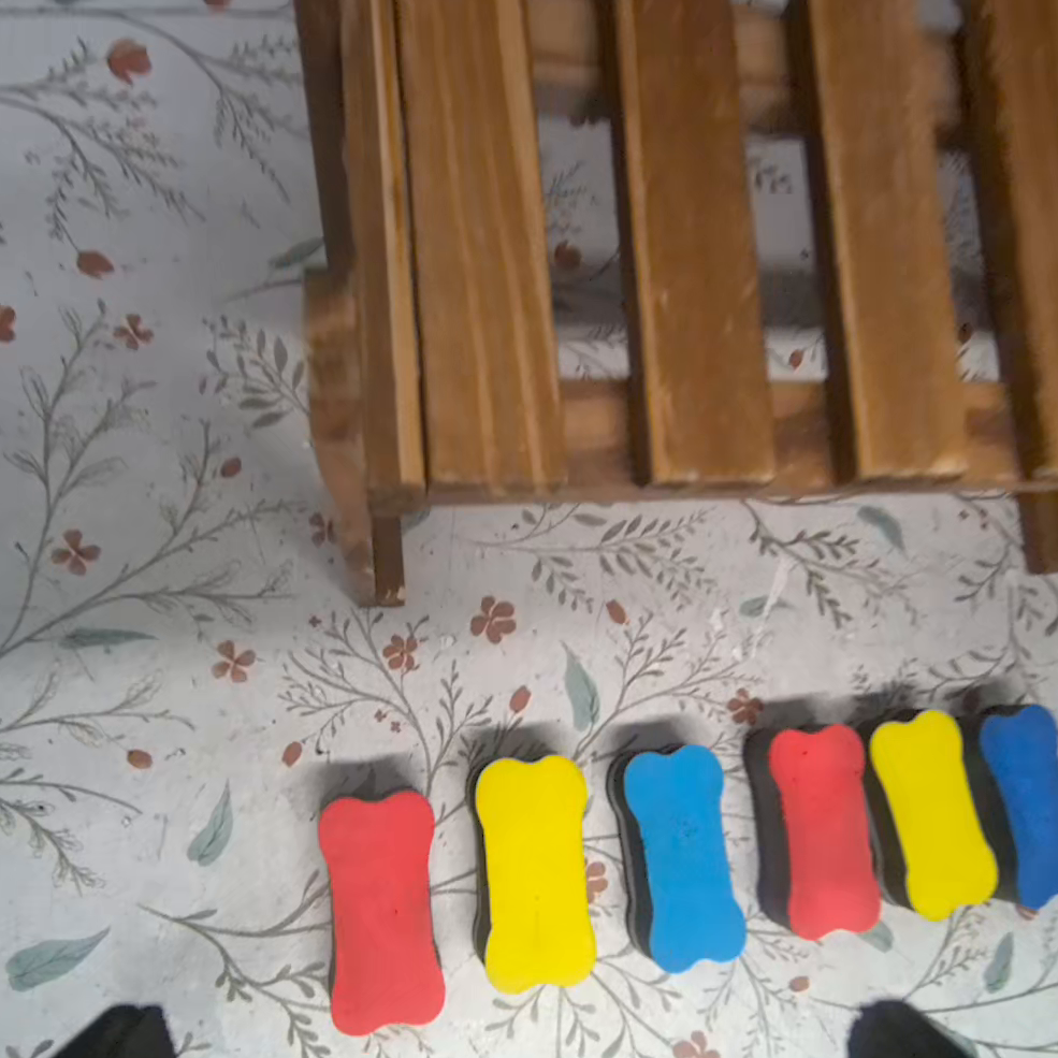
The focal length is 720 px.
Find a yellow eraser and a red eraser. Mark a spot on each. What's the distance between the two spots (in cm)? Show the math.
Yellow eraser: pixel (537, 942), depth ≈ 23.8 cm
Red eraser: pixel (373, 835), depth ≈ 23.2 cm
Difference across the image ≈ 6.3 cm
Depth difference = 23.8 - 23.2 = 0.6 cm
Straight-line distance = √(difference across the image² + depth difference²) = √(6.3² + 0.6²) = 6.3 cm
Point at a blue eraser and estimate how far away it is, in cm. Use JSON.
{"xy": [687, 915], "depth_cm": 24.8}
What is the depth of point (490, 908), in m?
0.239
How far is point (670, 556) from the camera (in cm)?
27.9
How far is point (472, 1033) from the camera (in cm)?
25.0
